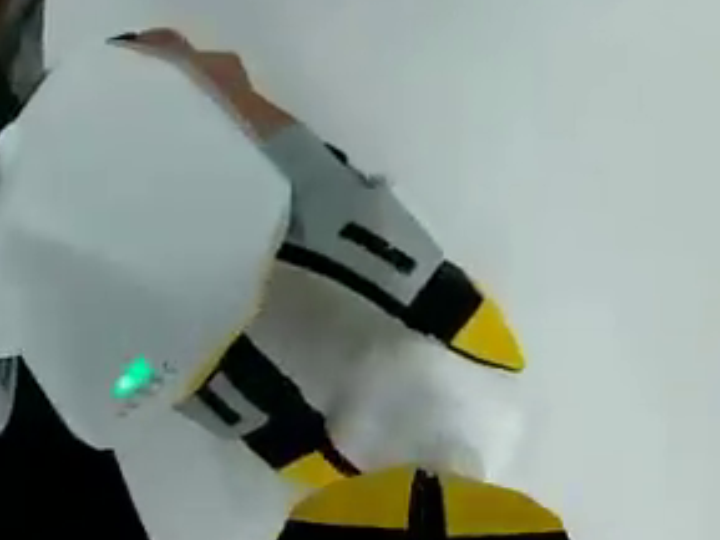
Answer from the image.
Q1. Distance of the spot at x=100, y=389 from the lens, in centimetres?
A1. 8.6 centimeters

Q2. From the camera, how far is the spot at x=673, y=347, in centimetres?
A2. 28.5 centimeters

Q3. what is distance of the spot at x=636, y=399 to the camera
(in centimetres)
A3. 28.8 centimeters

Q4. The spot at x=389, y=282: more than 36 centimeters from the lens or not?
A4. no

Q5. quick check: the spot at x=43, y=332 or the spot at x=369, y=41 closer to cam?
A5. the spot at x=43, y=332

